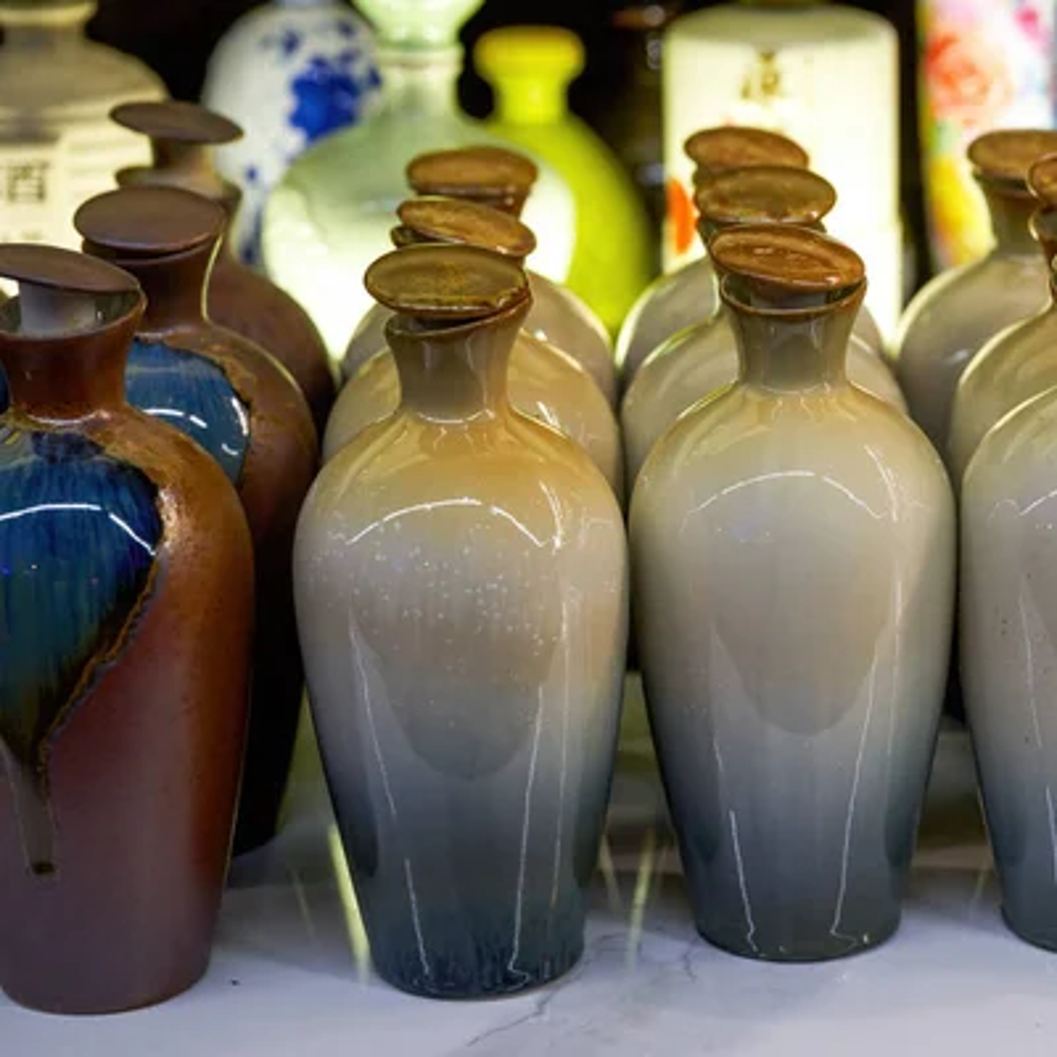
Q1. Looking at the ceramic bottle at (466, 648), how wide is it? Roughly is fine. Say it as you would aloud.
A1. ten centimetres

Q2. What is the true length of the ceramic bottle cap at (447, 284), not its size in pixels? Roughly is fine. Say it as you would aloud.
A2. five centimetres

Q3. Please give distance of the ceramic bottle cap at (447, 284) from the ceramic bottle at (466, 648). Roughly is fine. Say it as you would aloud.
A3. twelve centimetres

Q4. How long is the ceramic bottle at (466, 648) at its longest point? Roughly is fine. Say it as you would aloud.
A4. twenty-four centimetres

